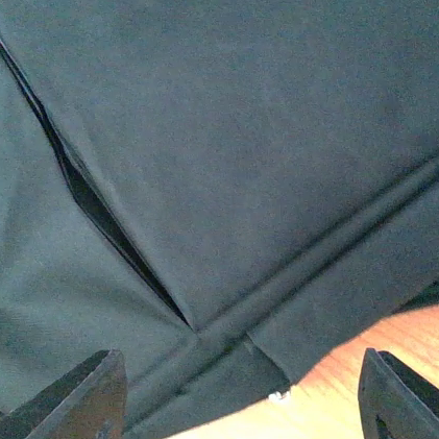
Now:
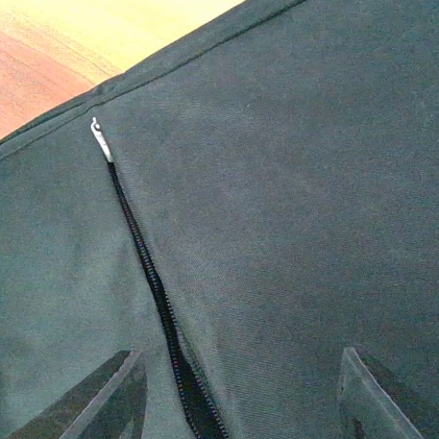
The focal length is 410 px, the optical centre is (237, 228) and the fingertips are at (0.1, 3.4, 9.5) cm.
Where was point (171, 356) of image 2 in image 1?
[59, 162]
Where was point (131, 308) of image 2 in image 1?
[22, 135]
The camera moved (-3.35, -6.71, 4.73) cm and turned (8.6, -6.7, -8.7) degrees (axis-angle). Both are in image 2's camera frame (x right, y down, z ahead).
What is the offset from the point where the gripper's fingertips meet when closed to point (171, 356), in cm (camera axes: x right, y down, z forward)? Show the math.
In image 1: (59, 162)
Lens distortion: small
Without the rotation = (59, 162) rotated by (-8.6, 6.7, 8.7) degrees = (122, 204)
Shift in y = 204 − 356 = -152 px
Pixels from centre = 204 − 228 = -24 px
Depth = (focal length × move down − pixels from centre × move ahead) ÷ shift = (410 × (-6.71) − (-24) × 4.73) ÷ (-152) = (-2751.1 − (-113.52)) ÷ (-152) = -2637.58 ÷ (-152) = 17.4 cm
Right of the camera = (x − centre x) × depth ÷ focal length = (171 − 237) × 17.4 ÷ 410 = -2.8 cm
Down from the camera = (y − centre y) × depth ÷ focal length = (356 − 228) × 17.4 ÷ 410 = 5.4 cm
Offset = (right, down, depth) − fingertips = (-2.8, 5.4, 17.4) − (0.1, 3.4, 9.5) = (-2.9, 2.0, 7.9) cm
Between the fingers? no
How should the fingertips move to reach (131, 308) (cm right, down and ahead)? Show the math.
In image 1: (22, 135)
Lens distortion: small
Without the rotation = (22, 135) rotated by (-8.6, 6.7, 8.7) degrees = (95, 175)
Shift in y = 175 − 308 = -133 px
Pixels from centre = 175 − 228 = -53 px
Depth = (focal length × move down − pixels from centre × move ahead) ÷ shift = (410 × (-6.71) − (-53) × 4.73) ÷ (-133) = (-2751.1 − (-250.69)) ÷ (-133) = -2500.41 ÷ (-133) = 18.8 cm
Right of the camera = (x − centre x) × depth ÷ focal length = (131 − 237) × 18.8 ÷ 410 = -4.9 cm
Down from the camera = (y − centre y) × depth ÷ focal length = (308 − 228) × 18.8 ÷ 410 = 3.7 cm
Offset = (right, down, depth) − fingertips = (-4.9, 3.7, 18.8) − (0.1, 3.4, 9.5) = (-5.0, 0.3, 9.3) cm
Between the fingers? no
